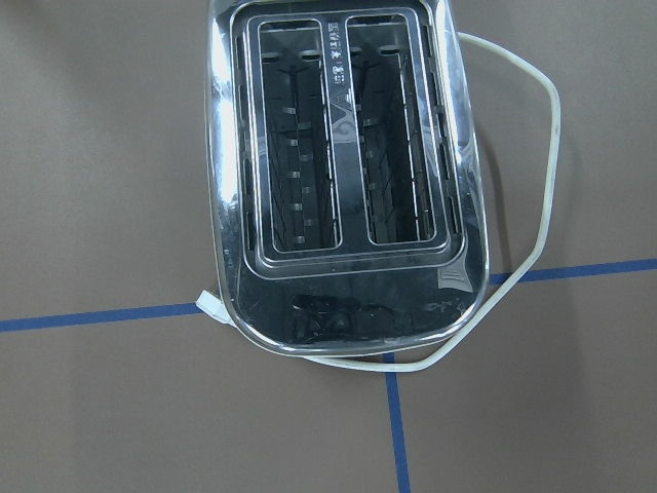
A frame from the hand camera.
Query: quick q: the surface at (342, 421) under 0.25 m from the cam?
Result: no
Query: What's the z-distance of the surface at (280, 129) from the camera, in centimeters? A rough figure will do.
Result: The estimated depth of the surface at (280, 129) from the camera is 37 cm.
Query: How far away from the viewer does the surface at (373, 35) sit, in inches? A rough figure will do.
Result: The surface at (373, 35) lies at roughly 12 in from the camera.
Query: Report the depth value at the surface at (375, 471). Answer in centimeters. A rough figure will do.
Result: From the lens, the surface at (375, 471) is about 41 cm away.
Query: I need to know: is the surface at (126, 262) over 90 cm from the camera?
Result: no
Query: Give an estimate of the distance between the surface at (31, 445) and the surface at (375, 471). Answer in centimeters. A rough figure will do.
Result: The distance from the surface at (31, 445) to the surface at (375, 471) is 30 cm.
